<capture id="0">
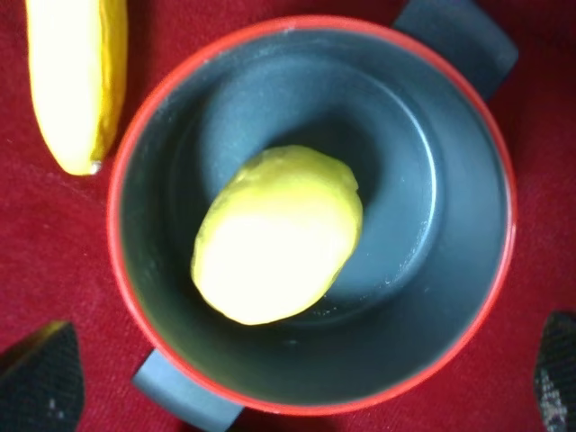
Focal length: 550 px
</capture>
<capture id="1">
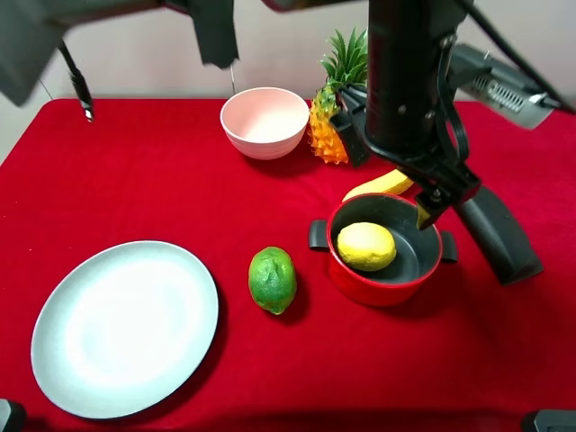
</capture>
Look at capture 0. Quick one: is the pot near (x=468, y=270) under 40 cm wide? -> yes
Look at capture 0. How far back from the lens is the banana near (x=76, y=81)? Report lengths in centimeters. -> 23.5 cm
